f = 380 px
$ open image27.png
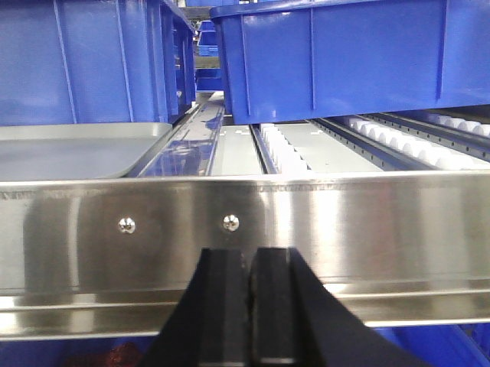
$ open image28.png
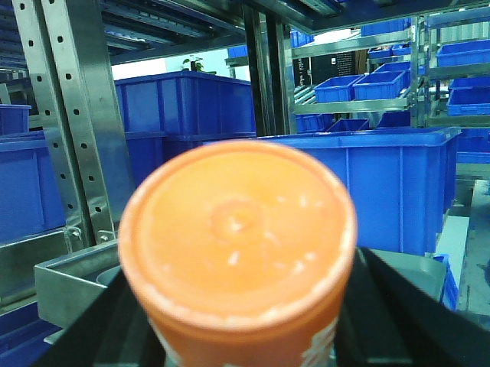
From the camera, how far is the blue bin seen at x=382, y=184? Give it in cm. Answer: 49.3 centimetres
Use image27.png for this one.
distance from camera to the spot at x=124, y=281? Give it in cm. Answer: 21.2 centimetres
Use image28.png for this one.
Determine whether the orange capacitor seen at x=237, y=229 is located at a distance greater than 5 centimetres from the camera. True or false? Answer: True
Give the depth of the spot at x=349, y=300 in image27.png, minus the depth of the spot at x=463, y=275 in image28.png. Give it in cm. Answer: -21.2 centimetres
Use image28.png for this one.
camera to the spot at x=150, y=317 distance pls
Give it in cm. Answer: 7.7 centimetres
